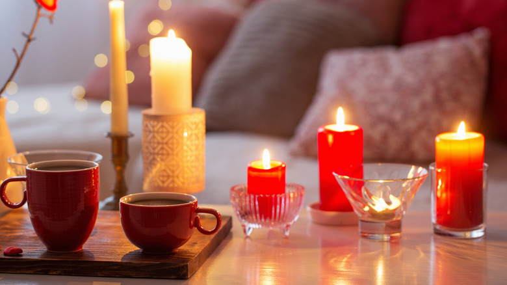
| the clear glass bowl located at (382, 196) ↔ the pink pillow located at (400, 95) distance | 0.7 m |
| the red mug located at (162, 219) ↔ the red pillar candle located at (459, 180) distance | 0.4 m |
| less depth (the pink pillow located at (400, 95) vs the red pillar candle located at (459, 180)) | The red pillar candle |
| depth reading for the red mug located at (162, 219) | 1.1 m |
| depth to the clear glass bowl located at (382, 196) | 1.3 m |
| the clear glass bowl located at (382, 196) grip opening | 0.1 m |
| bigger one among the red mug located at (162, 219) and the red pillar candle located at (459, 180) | The red pillar candle |
